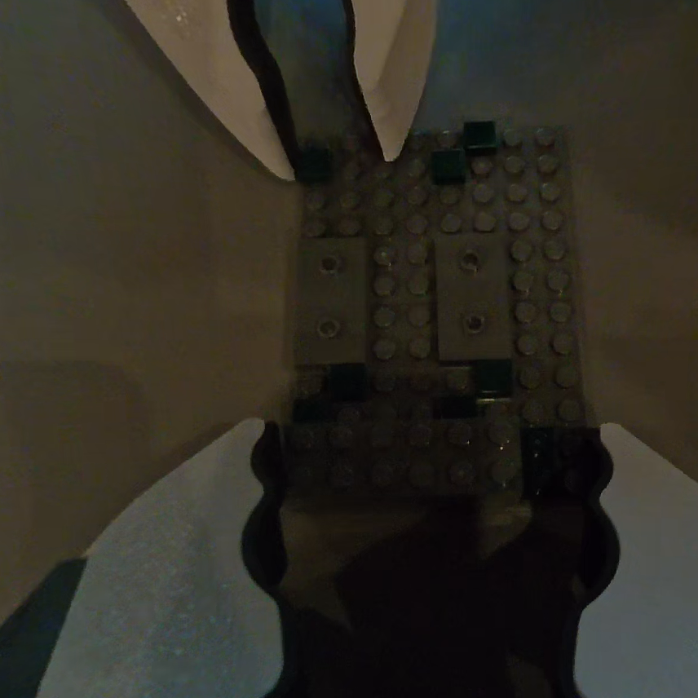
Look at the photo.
Which is the far one, the spot at (129, 558) or the spot at (307, 338)?
=> spot at (307, 338)
how far away is the spot at (677, 388) from the camera in this shot
Use m. Roughly is fine.
=> 0.14
Please report the distance between the lens and the spot at (377, 209). Use m. Roughly is fine.
=> 0.17
distance camera the spot at (424, 130)
Use m. Roughly is fine.
=> 0.18
Tell me how far into the scene the spot at (203, 375) sits, measured from the camera. Use m. Roughly is fine.
=> 0.16
Find the distance between the spot at (560, 151) and the spot at (203, 375). Use m. Roughly is fine.
=> 0.10
